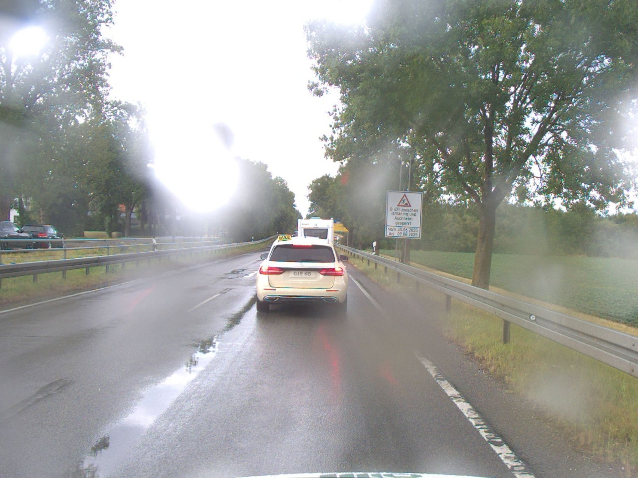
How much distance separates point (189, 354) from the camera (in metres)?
8.41

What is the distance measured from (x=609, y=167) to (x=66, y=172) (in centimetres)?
5214

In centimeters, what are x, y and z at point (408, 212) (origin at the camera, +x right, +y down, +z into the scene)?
(498, -138, 3586)

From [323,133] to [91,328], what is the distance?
111 feet

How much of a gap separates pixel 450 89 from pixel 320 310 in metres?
8.80

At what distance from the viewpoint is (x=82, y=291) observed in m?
17.9

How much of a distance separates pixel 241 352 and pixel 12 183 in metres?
50.3

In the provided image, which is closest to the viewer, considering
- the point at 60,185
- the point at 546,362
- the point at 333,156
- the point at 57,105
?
the point at 546,362

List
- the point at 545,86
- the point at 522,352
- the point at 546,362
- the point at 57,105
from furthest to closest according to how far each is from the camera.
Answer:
the point at 57,105 → the point at 545,86 → the point at 522,352 → the point at 546,362

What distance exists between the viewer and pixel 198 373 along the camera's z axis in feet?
23.5

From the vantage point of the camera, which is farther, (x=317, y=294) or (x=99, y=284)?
(x=99, y=284)

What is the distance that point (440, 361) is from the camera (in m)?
8.10

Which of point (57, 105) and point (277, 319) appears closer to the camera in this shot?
point (277, 319)

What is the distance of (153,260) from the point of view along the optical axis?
33432 mm

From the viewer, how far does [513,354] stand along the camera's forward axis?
8.02 m

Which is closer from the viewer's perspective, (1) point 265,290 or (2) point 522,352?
(2) point 522,352

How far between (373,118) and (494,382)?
1271 cm

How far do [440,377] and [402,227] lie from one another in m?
29.1

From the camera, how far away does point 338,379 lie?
1196cm

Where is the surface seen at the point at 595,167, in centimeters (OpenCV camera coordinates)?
(744, -183, 1714)

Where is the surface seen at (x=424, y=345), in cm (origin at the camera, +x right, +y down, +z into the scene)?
(150, 146, 917)

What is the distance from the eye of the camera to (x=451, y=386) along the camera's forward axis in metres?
6.75

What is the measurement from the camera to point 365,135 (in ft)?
71.2
